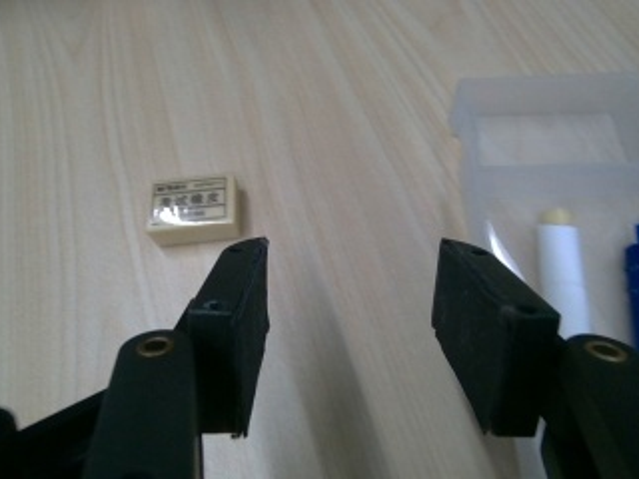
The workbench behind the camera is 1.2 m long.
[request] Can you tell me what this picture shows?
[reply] Two black gripper fingers reach over a pale wood-grain surface with a small cream block bearing a printed label on the left and a translucent bin holding a white stick-like item and something blue on the right.
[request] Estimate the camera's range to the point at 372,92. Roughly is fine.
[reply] 19 cm
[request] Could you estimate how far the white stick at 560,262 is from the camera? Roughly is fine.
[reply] 14 cm
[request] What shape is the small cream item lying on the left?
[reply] A rectangular block
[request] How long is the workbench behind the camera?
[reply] The workbench behind the camera is 1.2 m long.
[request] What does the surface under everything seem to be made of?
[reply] It seems to be made of light wood or a wood-grain laminate.
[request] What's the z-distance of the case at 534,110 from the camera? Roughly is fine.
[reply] 18 cm
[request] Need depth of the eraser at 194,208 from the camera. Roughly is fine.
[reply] 16 cm
